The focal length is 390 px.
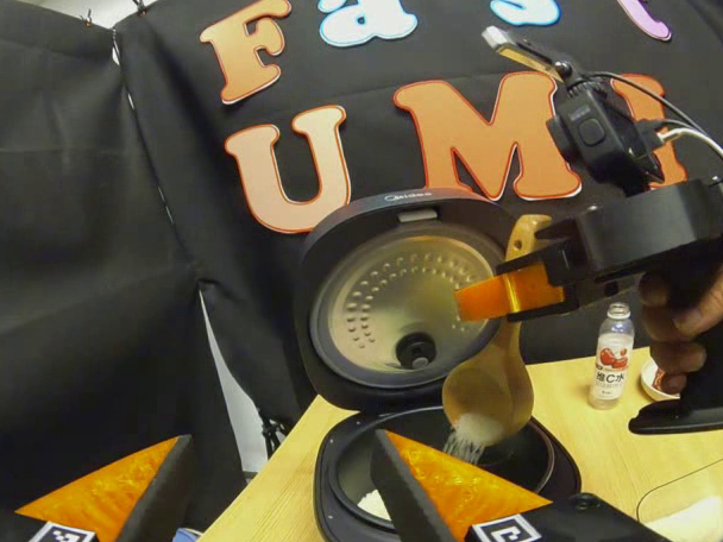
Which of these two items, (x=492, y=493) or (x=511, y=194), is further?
(x=511, y=194)

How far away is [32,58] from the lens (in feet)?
1.859

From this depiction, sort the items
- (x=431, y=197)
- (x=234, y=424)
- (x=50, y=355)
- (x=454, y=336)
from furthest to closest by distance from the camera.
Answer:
(x=234, y=424)
(x=50, y=355)
(x=454, y=336)
(x=431, y=197)

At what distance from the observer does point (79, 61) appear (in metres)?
0.742

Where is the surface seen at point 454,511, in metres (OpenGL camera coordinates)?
(0.031, -0.075, -0.085)

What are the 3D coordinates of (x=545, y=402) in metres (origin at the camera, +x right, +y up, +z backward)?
(0.366, -0.273, -0.629)

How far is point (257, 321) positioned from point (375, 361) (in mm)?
755

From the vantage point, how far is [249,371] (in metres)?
1.123

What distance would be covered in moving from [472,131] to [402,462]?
2.592 feet

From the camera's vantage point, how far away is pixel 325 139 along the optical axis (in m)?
0.840

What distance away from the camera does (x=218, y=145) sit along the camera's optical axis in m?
0.936

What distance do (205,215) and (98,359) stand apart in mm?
541

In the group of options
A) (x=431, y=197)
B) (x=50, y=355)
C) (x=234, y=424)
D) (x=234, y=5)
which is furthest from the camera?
(x=234, y=424)

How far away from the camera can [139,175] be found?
910 mm

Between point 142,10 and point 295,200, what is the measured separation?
1.045 meters

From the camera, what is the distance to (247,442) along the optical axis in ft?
3.919

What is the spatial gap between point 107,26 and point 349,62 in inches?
38.82

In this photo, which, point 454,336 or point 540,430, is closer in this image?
point 540,430

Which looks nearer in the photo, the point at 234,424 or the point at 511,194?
the point at 511,194

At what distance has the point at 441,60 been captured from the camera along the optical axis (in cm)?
73.3

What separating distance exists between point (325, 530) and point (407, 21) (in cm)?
104.7

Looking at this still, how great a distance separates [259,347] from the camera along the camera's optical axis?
43.47 inches

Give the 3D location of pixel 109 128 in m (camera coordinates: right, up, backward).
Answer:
(-0.684, 0.473, -0.832)
